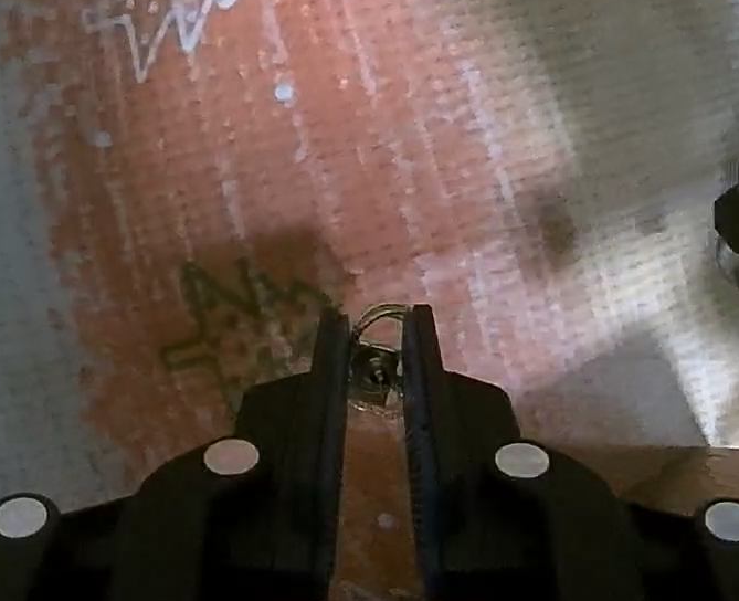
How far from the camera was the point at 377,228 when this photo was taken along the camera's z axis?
0.515ft

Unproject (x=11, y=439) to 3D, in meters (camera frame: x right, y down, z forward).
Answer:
(-0.078, 0.034, 0.135)

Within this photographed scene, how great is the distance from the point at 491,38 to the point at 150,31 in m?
0.086

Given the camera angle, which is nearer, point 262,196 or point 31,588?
point 31,588

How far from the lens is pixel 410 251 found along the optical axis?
0.159m

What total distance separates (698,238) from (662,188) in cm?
1.9

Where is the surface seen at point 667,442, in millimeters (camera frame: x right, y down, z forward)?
(84, 43, 178)

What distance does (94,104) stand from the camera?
0.460 feet

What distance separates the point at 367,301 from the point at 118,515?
0.292 ft

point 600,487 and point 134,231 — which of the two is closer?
point 600,487

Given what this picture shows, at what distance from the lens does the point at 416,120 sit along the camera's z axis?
159 millimetres

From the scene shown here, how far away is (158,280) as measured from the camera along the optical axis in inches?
5.69

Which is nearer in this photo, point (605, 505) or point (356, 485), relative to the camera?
point (605, 505)

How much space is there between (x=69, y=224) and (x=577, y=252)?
0.405 ft

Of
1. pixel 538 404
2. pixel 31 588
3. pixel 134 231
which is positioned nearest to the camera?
pixel 31 588

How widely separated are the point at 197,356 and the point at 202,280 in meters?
0.017

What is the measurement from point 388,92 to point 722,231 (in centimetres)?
8.7

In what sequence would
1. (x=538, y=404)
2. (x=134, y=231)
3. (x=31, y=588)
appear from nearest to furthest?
(x=31, y=588) < (x=134, y=231) < (x=538, y=404)

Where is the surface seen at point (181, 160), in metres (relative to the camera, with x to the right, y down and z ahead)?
(-0.042, -0.030, 0.145)

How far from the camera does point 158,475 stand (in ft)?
0.263

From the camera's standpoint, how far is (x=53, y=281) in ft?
0.454

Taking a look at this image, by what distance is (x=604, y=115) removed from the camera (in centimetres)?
17.1

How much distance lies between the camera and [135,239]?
143 millimetres
